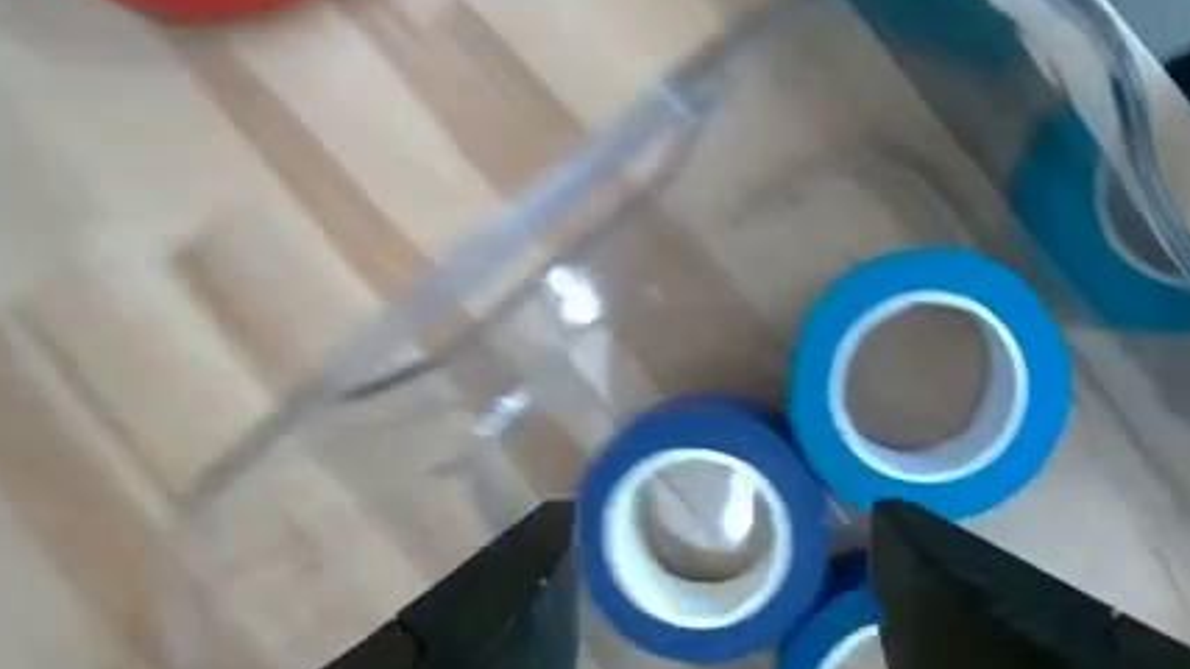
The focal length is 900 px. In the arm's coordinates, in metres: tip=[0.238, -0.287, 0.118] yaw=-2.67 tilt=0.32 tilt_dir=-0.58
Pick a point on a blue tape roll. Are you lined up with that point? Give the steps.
Blue tape roll: at (960, 475)
Spot straight below the gripper: (768, 425)
Error right in the picture ≈ 0.043 m
Error up in the picture ≈ -0.010 m
Picture right, in the arm's axes = (cos(yaw), sin(yaw)) = (cos(-2.67), sin(-2.67)) = (-0.891, -0.454)
Picture up, in the arm's axes = (-sin(yaw), cos(yaw)) = (0.454, -0.891)
Move = error right × picture right + error up × picture up = 0.043 × (-0.891, -0.454) + (-0.010) × (0.454, -0.891) = (-0.043, -0.011) m
Goal = tip + move = (0.238, -0.287) + (-0.043, -0.011) = (0.195, -0.298) m
Distance to move = √((-0.043)² + (-0.011)²) = 0.044 m
Lined up (within 0.02 m)? 0.044 ≥ 0.02, so no
